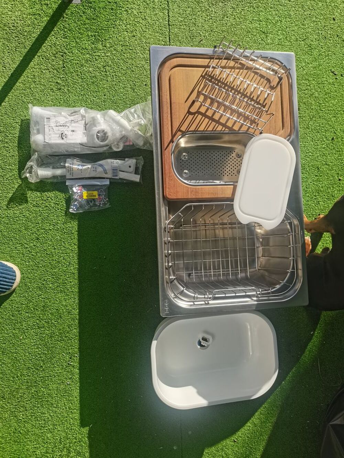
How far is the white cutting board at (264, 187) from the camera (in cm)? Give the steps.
Edges: (274, 135), (256, 223)
Physical span ≈ 29.7 cm
Apparent span = √((274 − 256)² + (223 − 135)²) = 90 px
Focal length ≈ 340 px
Distance from the camera = focal length × physical span ÷ apparent span = 340 × 29.7 ÷ 90 = 112.2 cm
